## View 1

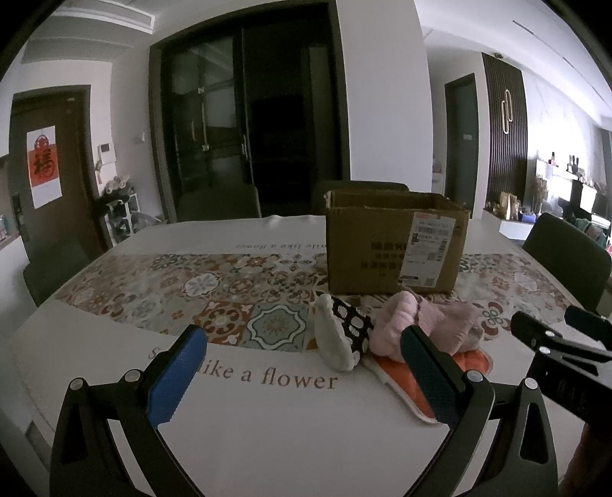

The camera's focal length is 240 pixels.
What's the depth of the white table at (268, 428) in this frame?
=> approx. 7.8 inches
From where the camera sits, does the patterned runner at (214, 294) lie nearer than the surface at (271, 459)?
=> no
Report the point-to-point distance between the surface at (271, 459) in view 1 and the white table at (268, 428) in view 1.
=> approx. 1.5 inches
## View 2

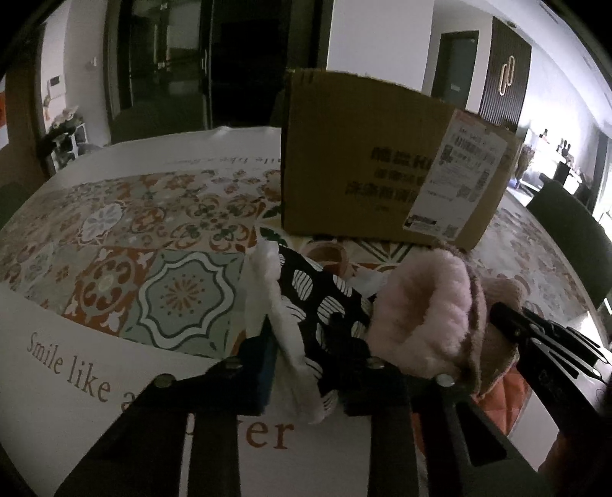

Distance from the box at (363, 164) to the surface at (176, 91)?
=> approx. 66.9 inches
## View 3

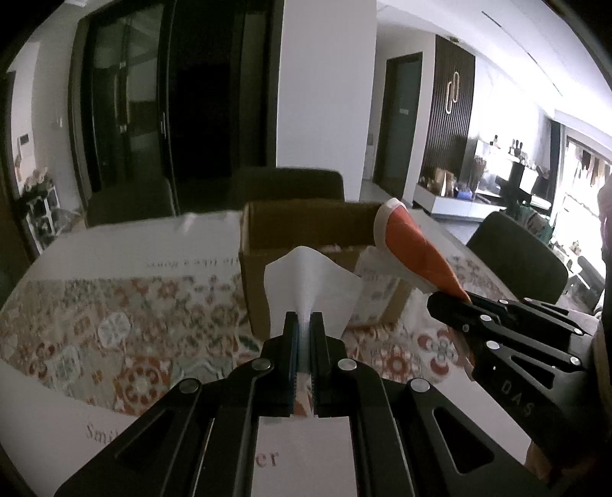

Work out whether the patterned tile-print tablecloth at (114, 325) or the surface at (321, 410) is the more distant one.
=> the patterned tile-print tablecloth at (114, 325)
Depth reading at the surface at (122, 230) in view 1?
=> approx. 65.8 inches
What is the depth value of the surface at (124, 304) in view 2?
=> approx. 6.1 inches
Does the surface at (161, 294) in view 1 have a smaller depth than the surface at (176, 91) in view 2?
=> yes
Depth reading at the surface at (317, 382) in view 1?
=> approx. 9.9 inches
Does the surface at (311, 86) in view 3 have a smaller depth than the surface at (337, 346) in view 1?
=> no
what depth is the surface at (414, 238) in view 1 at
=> approx. 13.0 inches
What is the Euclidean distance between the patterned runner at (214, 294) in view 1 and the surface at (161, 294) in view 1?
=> approx. 5.1 inches
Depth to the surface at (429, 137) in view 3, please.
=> approx. 83.7 inches
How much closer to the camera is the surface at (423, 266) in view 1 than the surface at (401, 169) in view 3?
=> 99.2 inches
